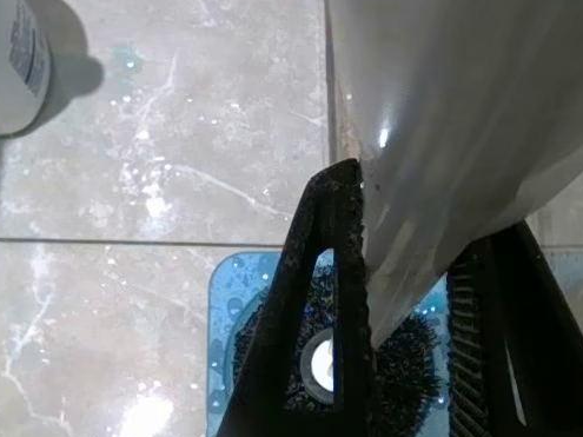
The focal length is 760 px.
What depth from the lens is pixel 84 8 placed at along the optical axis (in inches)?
21.32

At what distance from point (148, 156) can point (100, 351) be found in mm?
133

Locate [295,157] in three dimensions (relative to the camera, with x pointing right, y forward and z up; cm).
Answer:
(0.2, 52.4, 4.2)

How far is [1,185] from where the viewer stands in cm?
50.1

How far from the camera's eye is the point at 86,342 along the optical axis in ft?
1.57

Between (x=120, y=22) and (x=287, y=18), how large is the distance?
118 millimetres

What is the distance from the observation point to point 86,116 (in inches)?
20.45

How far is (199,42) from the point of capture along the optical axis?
543mm

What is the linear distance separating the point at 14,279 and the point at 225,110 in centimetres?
17.7

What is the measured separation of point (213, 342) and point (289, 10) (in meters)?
0.32

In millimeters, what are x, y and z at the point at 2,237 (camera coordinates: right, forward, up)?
(-184, 492, -12)

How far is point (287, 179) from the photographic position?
1.703 feet

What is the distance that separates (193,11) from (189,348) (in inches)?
9.45

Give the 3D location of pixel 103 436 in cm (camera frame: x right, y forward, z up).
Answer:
(-11.5, 46.6, -13.3)

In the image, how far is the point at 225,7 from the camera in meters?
0.55

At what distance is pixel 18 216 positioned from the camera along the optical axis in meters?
0.50

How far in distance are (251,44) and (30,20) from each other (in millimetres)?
149

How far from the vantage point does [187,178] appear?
1.686 feet
